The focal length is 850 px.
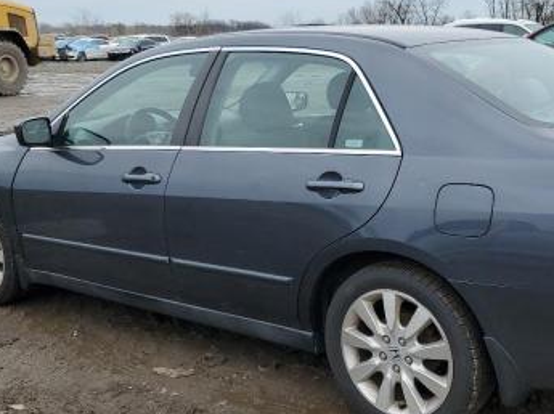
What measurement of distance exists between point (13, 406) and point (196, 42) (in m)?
1.86

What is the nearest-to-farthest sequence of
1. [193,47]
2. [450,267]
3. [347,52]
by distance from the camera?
[450,267], [347,52], [193,47]

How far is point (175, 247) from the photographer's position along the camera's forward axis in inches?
151

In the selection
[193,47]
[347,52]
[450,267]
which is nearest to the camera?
[450,267]

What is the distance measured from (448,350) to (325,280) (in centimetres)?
61

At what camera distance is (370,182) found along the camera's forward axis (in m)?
3.12

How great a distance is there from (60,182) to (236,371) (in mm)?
1333

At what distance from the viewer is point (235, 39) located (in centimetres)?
398

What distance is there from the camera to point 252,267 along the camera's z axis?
3.54 metres

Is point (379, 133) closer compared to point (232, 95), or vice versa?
point (379, 133)

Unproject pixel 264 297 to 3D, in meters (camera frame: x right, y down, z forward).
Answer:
(-0.05, 0.38, 3.55)

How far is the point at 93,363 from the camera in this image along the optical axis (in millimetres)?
4172

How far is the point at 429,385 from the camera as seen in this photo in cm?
307

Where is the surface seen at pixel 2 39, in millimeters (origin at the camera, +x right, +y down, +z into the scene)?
(-6705, -4107, 21725)

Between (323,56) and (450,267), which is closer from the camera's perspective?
(450,267)

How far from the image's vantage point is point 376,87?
10.8ft

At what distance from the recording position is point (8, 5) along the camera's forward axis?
22.0 m

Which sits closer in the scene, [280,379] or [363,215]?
[363,215]

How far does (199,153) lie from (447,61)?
1159mm

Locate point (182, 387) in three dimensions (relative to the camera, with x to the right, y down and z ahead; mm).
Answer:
(-421, 809, 3829)

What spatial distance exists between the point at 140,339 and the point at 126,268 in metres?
0.49

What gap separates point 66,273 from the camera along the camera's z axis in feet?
14.8

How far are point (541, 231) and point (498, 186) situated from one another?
220mm
